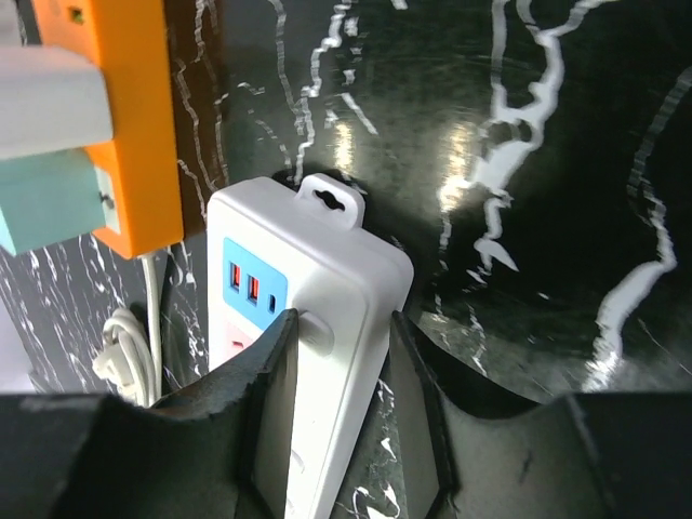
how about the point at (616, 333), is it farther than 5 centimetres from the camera Yes.
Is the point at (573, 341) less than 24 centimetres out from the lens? Yes.
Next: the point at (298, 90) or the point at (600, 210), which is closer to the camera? The point at (600, 210) is nearer the lens.
